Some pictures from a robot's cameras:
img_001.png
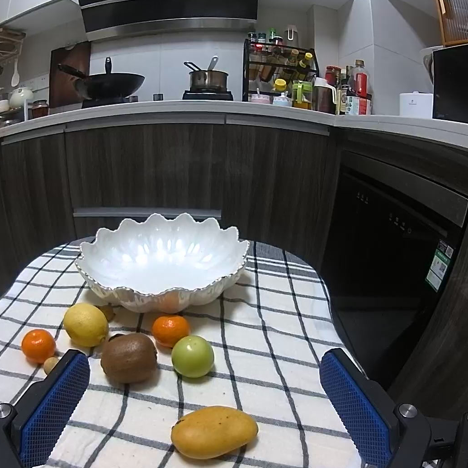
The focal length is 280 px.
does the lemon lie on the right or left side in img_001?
left
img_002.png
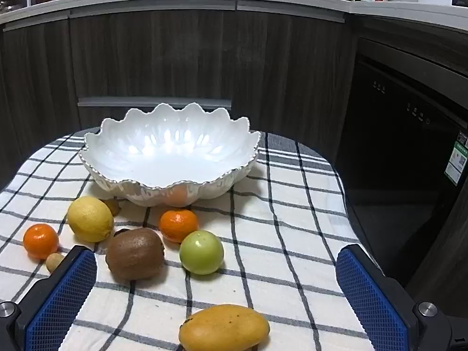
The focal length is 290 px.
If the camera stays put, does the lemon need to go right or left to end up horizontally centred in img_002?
right
